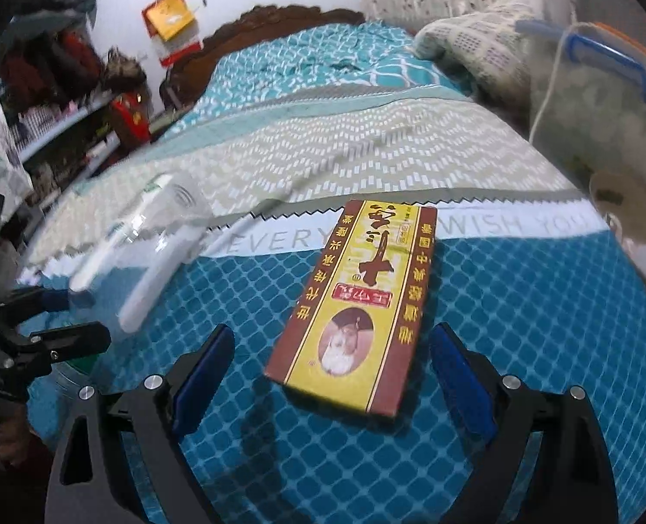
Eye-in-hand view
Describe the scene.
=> A yellow and brown box with Chinese characters and an oval portrait lies on a bed with a patterned blue, white and grey cover. Dark gripper jaws reach in from the bottom, and a clear plastic item with white parts lies to the left. A carved wooden headboard, a pillow and a cluttered shelf are in the background.
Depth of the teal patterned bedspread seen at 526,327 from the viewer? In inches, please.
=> ~4.4 inches
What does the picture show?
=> A gripper's dark jaws are in front of a yellow and brown box lying on a patterned bed.
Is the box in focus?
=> Yes, fairly sharp.
